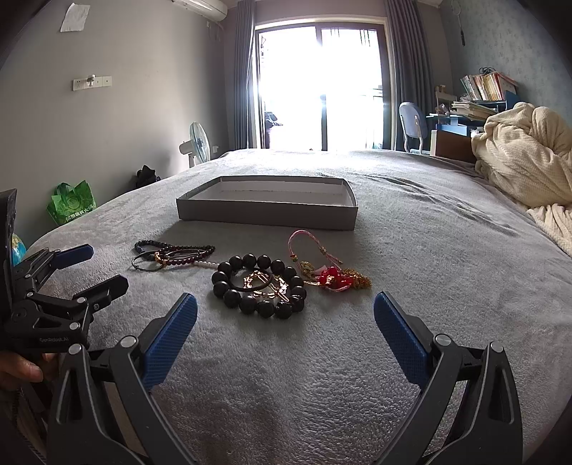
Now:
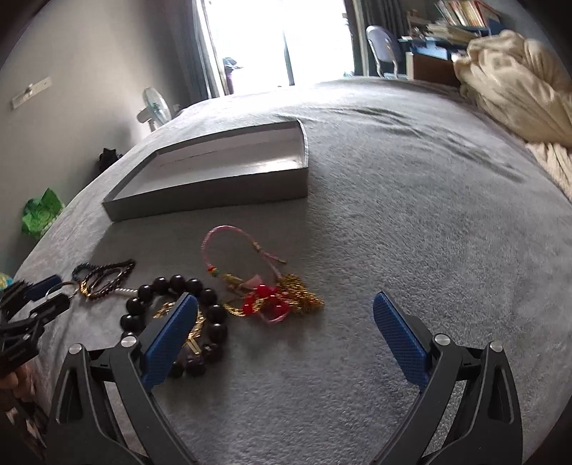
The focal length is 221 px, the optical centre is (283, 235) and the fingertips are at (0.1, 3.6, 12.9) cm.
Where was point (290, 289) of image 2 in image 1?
[349, 273]
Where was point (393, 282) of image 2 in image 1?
[414, 277]
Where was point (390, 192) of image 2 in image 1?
[410, 233]
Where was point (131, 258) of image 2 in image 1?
[210, 245]
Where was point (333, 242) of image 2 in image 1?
[374, 255]
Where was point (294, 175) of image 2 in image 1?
[347, 211]
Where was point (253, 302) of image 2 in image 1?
[326, 276]
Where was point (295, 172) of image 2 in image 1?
[348, 210]
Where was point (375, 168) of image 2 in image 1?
[400, 219]
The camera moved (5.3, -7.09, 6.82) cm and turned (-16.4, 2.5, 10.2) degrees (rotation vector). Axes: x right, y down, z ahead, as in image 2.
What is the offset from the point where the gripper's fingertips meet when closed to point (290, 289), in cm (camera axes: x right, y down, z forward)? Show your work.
Same point in image 1: (349, 273)
Lens distortion: small
Without the rotation = (349, 273) rotated by (16.4, -2.5, -10.2) degrees = (339, 198)
Shift in y = 198 − 289 = -91 px
Pixels from centre = 198 − 235 = -37 px
Depth = (focal length × move down − pixels from centre × move ahead) ÷ shift = (221 × (-7.09) − (-37) × 6.82) ÷ (-91) = (-1566.89 − (-252.34)) ÷ (-91) = -1314.55 ÷ (-91) = 14.4 cm
Right of the camera = (x − centre x) × depth ÷ focal length = (290 − 283) × 14.4 ÷ 221 = 0.5 cm
Down from the camera = (y − centre y) × depth ÷ focal length = (289 − 235) × 14.4 ÷ 221 = 3.5 cm
From the fingertips = (right, down, depth) − fingertips = (0.5, 3.5, 14.4) − (0.1, 3.6, 12.9) = (0.4, -0.1, 1.5) cm
Would the fingertips close on that exact spot? no
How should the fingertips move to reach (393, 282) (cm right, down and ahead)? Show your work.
Same point in image 1: (414, 277)
Lens distortion: large, but it mostly cancels out here
Without the rotation = (414, 277) rotated by (16.4, -2.5, -10.2) degrees = (401, 191)
Shift in y = 191 − 282 = -91 px
Pixels from centre = 191 − 235 = -44 px
Depth = (focal length × move down − pixels from centre × move ahead) ÷ shift = (221 × (-7.09) − (-44) × 6.82) ÷ (-91) = (-1566.89 − (-300.08)) ÷ (-91) = -1266.81 ÷ (-91) = 13.9 cm
Right of the camera ≈ 7.7 cm
Down from the camera ≈ 3.3 cm
From the fingertips = (right, down, depth) − fingertips = (7.7, 3.3, 13.9) − (0.1, 3.6, 12.9) = (7.6, -0.3, 1.0) cm
Would the fingertips close on that exact spot? no
